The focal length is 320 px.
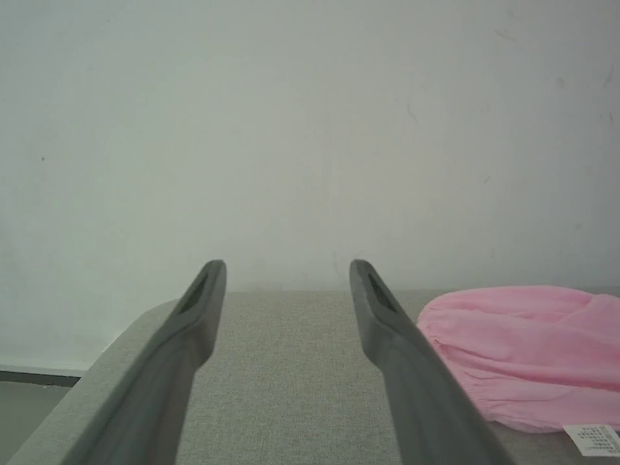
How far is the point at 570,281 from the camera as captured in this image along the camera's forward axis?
550 millimetres

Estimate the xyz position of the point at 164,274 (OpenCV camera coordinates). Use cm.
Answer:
(-27.8, 8.1, 59.5)

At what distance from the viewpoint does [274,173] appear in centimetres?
50.2

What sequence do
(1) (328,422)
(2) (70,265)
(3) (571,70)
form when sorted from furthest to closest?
(2) (70,265)
(3) (571,70)
(1) (328,422)

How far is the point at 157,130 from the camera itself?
0.482 m

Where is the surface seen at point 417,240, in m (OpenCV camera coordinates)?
(0.179, 0.013, 0.539)

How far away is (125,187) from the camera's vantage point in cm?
52.4

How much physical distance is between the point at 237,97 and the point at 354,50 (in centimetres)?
17.8

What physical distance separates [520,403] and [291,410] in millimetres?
182

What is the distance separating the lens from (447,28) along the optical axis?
0.404 m

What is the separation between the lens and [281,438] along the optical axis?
0.829 ft

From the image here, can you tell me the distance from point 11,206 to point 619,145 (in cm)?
100.9

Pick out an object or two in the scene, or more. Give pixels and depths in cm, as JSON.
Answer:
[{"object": "garment", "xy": [572, 354], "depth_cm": 28.1}]

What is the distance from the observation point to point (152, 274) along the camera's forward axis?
0.596 meters

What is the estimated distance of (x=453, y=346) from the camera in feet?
1.030

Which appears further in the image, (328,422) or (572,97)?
(572,97)

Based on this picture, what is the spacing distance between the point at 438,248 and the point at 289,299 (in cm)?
27.3

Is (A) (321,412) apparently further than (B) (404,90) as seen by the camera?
No
